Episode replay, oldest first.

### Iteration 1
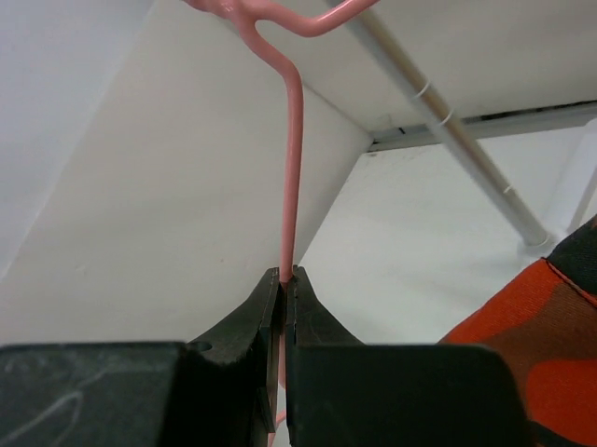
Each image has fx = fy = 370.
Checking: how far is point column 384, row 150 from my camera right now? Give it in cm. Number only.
86.7

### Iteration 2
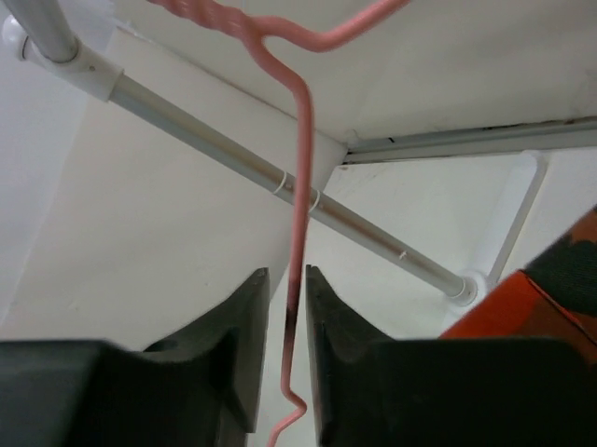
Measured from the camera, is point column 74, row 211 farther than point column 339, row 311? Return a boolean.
True
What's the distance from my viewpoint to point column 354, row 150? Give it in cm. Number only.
90.9
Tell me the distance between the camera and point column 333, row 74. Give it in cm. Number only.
61.5
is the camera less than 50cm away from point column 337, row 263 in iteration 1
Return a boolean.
False
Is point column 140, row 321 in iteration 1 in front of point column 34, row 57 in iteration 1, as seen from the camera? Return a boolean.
False
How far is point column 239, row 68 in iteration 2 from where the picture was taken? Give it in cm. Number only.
74.8
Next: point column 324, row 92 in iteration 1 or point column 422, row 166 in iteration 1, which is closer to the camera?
point column 422, row 166 in iteration 1
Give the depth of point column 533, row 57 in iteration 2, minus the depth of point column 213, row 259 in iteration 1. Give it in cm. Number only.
-48.4
